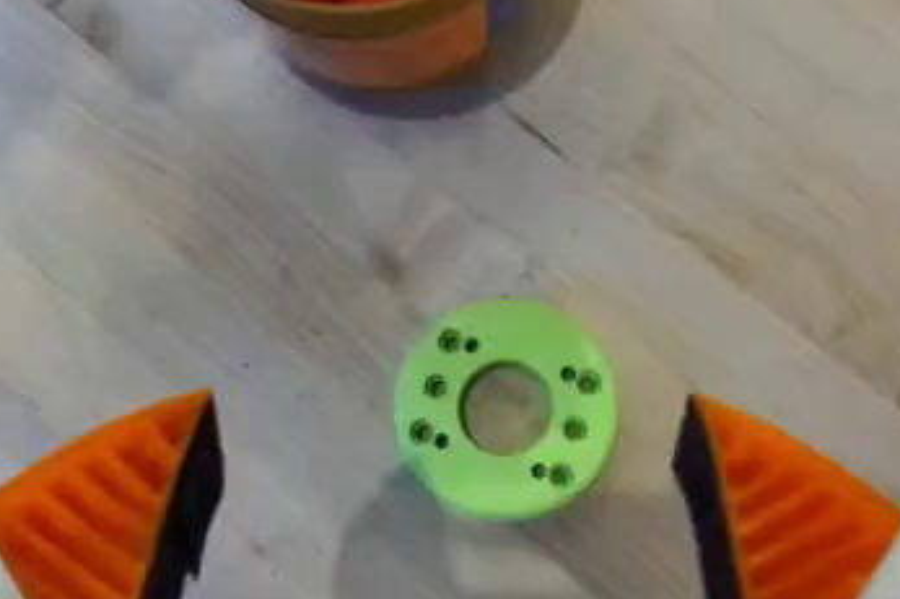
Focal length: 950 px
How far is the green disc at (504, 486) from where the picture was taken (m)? The depth is 0.373 metres.
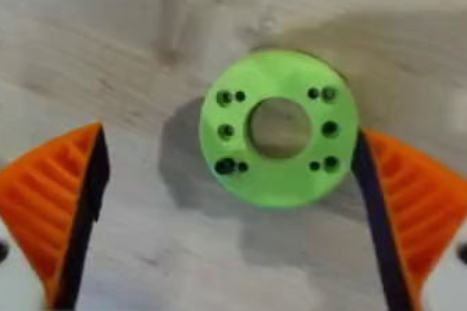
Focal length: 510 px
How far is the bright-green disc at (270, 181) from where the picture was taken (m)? The depth is 0.284 metres.
